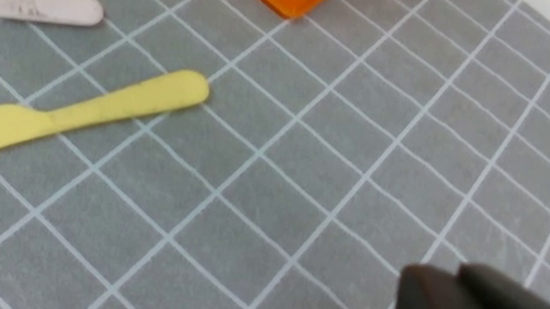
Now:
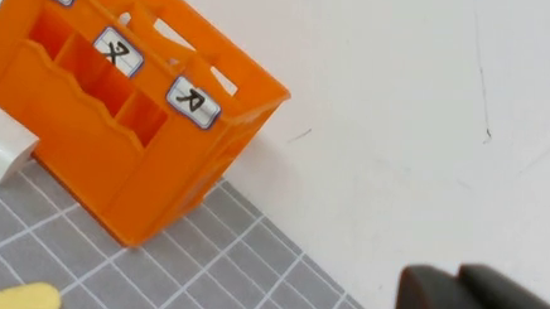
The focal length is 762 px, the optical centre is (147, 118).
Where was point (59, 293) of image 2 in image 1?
[208, 79]
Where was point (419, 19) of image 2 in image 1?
out of view
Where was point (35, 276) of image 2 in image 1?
[180, 63]
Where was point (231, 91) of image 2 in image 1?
out of view
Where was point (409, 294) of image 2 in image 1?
on the gripper
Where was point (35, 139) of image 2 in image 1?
out of view
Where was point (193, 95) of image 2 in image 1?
out of view
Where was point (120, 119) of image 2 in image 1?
out of view
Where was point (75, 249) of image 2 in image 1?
[225, 27]
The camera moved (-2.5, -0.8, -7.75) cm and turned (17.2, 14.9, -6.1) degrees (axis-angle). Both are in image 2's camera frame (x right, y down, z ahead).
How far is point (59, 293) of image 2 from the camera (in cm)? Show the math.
Match in image 1: (208, 79)
Lens distortion: small
Without the rotation = (208, 79) rotated by (-17.2, -14.9, 6.1) degrees = (-3, 310)
Shift in x = -3 - 59 = -62 px
Pixels from centre = -3 - 147 = -150 px
Depth = (focal length * move right - pixels from centre * move ahead) / shift = (762 * (-2.5) - (-150) * (-7.75)) / (-62) = (-1905 - 1162.5) / (-62) = -3067.5 / (-62) = 49.5 cm
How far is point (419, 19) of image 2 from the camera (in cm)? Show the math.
Match in image 1: out of view, so can't triangulate
Estimated depth ~ 61.1 cm
